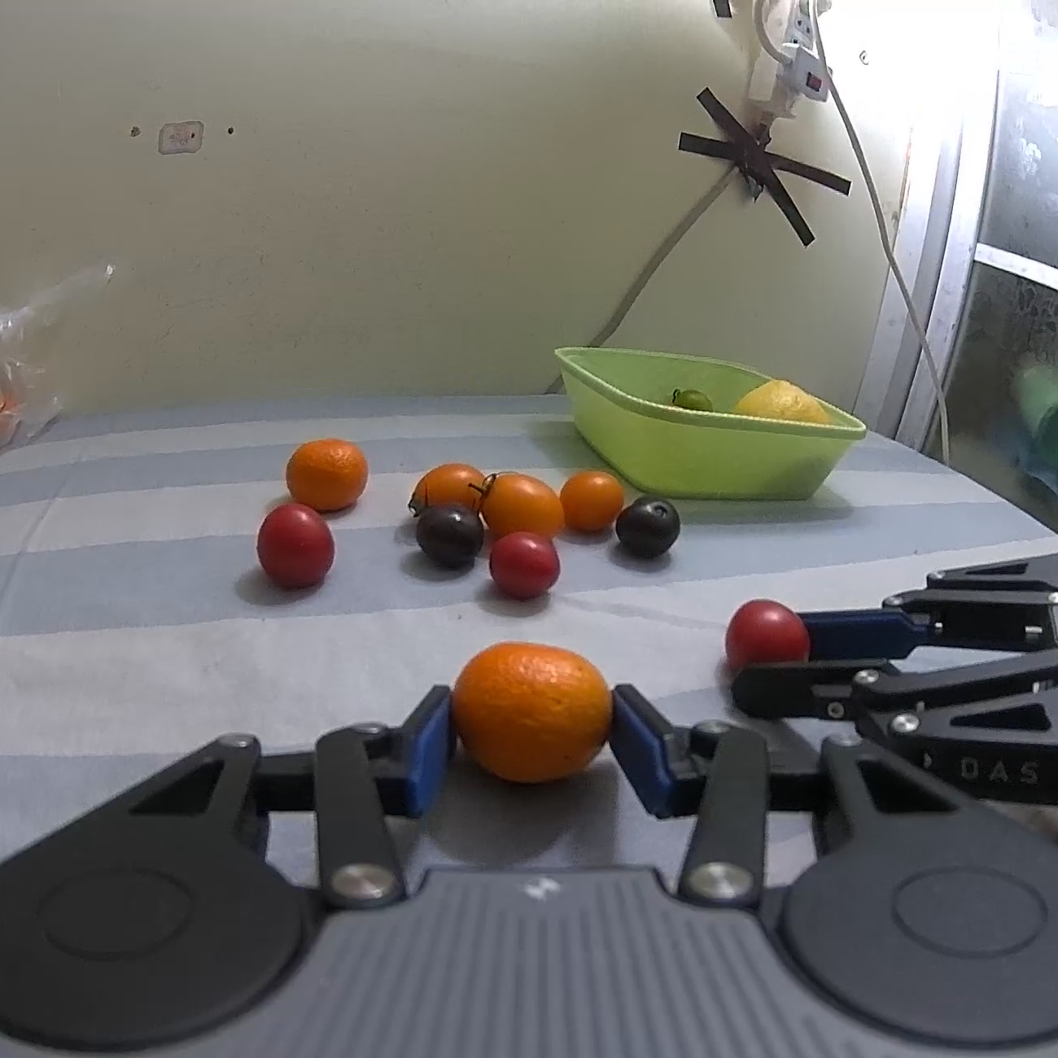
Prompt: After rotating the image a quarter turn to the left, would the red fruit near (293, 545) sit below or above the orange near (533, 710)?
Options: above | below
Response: below

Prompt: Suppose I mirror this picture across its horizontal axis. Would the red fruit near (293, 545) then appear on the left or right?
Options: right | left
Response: left

